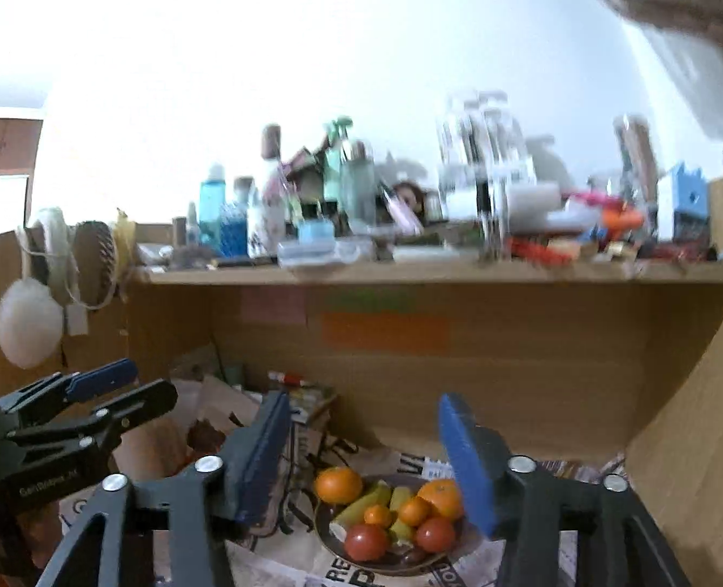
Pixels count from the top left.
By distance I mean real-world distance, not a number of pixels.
Euclidean distance point x=274, y=452 to point x=202, y=332: 0.591 m
farther object (point x=274, y=452 | point x=350, y=566): point x=350, y=566
point x=240, y=377 ↔ point x=350, y=566 distance: 0.406 m
camera-to-point x=202, y=332 distance: 0.604 m
Distance (point x=232, y=382, point x=454, y=371): 0.400 m
farther one between point x=240, y=377 and point x=454, y=371: point x=240, y=377
point x=176, y=328 depth from viewpoint: 0.540 m
